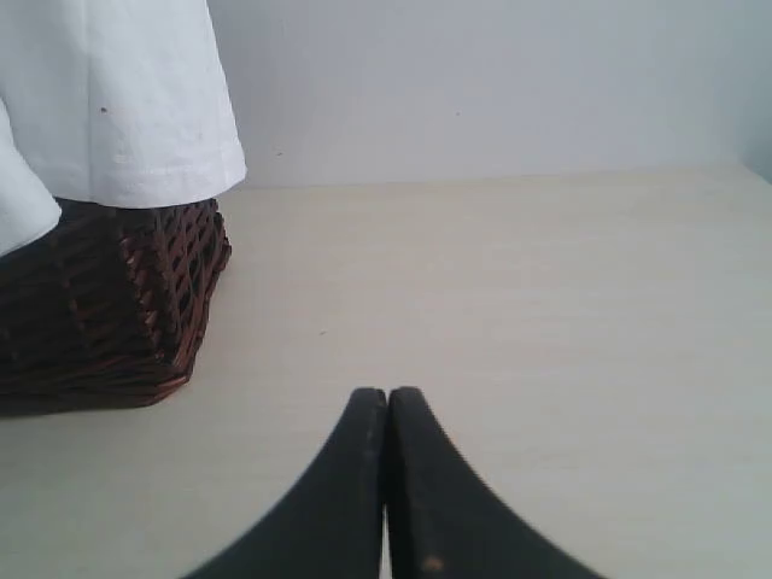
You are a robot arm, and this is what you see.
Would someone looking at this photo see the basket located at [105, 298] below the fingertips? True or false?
false
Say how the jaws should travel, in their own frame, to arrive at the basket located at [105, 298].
left by 16 cm, down by 7 cm, forward by 23 cm
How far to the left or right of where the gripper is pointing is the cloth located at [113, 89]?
left by 13 cm
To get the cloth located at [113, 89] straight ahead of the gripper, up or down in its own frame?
up
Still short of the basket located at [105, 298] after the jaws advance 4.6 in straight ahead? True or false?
true
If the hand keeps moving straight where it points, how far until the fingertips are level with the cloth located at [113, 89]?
21 cm
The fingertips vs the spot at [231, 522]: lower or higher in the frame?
higher
